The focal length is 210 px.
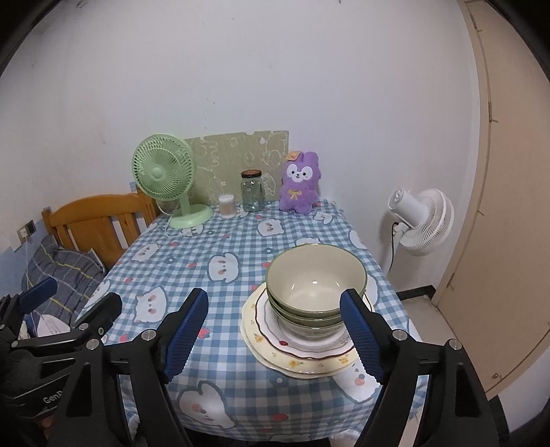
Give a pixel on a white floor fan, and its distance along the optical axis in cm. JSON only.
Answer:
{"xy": [422, 220], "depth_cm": 66.0}

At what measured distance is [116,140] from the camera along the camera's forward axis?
0.646m

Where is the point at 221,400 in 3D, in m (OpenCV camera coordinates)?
(-0.070, 0.223, 0.218)

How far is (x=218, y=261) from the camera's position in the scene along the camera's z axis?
1.628 feet

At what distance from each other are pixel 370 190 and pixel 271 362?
0.806m

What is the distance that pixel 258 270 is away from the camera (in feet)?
1.531

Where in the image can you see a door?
(508, 206)

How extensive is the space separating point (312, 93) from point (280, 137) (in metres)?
0.212

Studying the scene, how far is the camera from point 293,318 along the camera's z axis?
22.2 centimetres

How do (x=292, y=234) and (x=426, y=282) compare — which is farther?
(x=426, y=282)

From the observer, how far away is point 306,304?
0.867 ft

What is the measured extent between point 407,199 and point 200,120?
31.87 inches

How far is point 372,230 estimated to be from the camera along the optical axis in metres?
0.925

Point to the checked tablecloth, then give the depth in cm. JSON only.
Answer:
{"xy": [223, 240], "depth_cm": 57.7}

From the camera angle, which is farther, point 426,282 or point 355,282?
point 426,282

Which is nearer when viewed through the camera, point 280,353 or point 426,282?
point 280,353

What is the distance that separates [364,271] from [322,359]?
0.407ft

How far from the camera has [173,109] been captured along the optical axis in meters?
0.628

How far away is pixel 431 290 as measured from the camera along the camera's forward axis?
116.8 centimetres

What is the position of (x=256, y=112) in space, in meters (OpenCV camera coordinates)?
(-0.061, -0.443, 0.663)
